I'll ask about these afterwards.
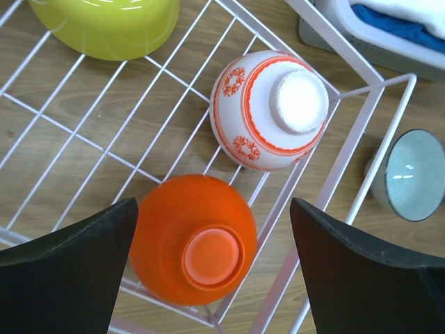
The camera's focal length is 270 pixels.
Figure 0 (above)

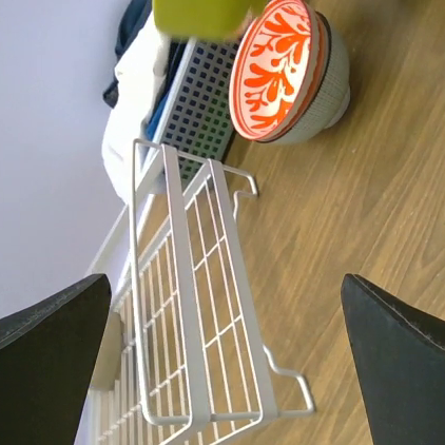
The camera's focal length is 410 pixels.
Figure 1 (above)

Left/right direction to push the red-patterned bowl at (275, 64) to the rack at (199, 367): left.
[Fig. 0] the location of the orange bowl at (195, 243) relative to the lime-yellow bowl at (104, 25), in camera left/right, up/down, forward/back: 2.4 inches to the right, 5.8 inches down and 0.2 inches forward
